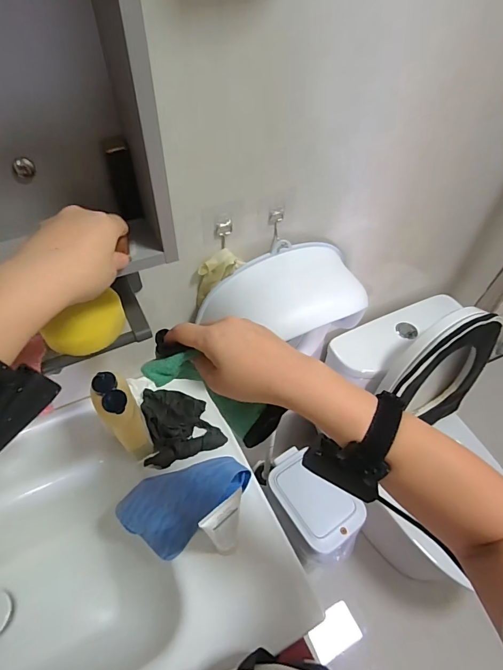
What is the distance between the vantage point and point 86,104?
36.0 centimetres

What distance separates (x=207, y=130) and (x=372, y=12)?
0.827 ft

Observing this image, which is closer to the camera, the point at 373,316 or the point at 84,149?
the point at 84,149

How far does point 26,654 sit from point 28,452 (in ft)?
1.028

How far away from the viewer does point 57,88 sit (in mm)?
345

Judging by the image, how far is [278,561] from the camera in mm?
553

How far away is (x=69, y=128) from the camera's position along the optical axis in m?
0.369

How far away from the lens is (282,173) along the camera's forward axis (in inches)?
22.47

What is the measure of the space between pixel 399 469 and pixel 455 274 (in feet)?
3.121

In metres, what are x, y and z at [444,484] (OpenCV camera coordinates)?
(0.144, 0.112, 0.283)

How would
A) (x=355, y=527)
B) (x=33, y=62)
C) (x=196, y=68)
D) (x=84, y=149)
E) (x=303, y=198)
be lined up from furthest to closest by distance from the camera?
(x=355, y=527), (x=303, y=198), (x=196, y=68), (x=84, y=149), (x=33, y=62)

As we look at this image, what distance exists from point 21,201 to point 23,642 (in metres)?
0.685

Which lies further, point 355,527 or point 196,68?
point 355,527

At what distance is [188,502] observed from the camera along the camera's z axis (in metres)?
0.578

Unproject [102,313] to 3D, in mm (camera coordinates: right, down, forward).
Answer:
(-186, -27, 472)

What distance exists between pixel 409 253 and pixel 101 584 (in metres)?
1.022

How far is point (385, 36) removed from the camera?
19.57 inches

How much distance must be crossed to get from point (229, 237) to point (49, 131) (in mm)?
283

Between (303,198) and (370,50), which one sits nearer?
(370,50)

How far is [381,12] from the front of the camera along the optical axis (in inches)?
18.83

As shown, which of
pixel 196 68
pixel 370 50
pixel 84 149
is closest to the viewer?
pixel 84 149

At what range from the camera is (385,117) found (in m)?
0.587

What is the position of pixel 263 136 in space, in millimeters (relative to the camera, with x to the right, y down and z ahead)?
(17, -273, 521)
